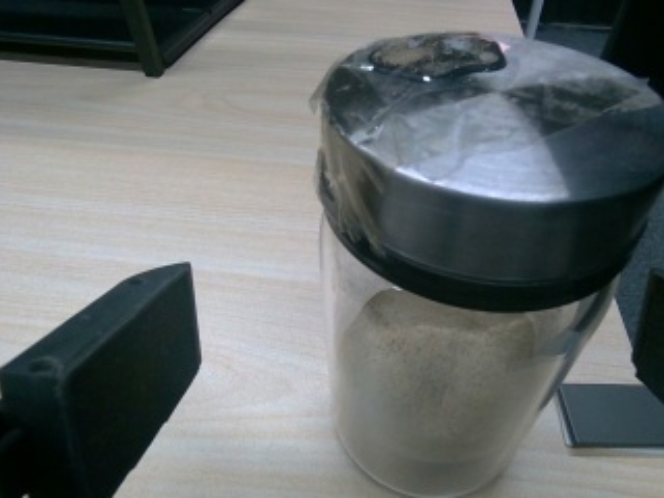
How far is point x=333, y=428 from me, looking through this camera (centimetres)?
11.9 centimeters
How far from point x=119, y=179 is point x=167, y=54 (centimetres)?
12.0 centimeters
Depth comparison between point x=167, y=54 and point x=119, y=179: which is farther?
point x=167, y=54
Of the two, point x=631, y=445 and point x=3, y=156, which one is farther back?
point x=3, y=156
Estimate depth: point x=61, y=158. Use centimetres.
21.6 centimeters
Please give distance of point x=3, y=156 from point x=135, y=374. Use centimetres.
20.4 centimeters
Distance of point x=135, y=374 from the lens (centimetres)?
6.6 centimeters
